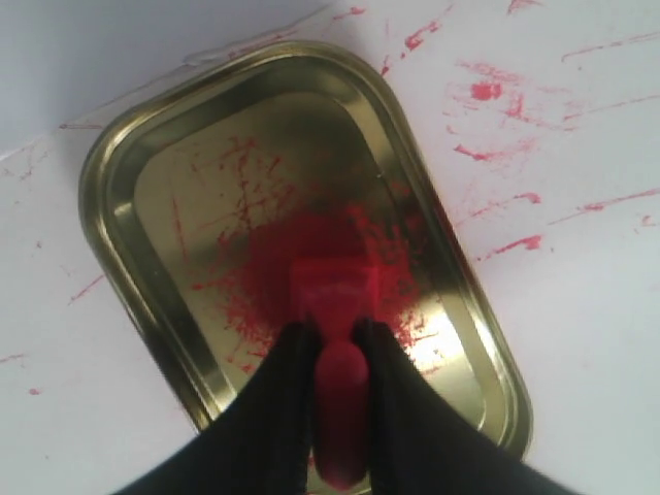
Has the red stamp near 332,299 got more than 300 millimetres of space between it and the camera? (yes/no)
Answer: No.
Tell me the distance from the viewpoint to the shallow gold tin lid near 155,165. Tell me briefly.
Answer: Roughly 135 millimetres.
Measure the straight-line distance from the shallow gold tin lid near 155,165 to the red stamp near 332,299. Tell me briefly.
Answer: Close to 62 millimetres.
What's the depth of the spot at pixel 438,195 in this frame? Answer in a sentence.
Answer: Its depth is about 138 millimetres.
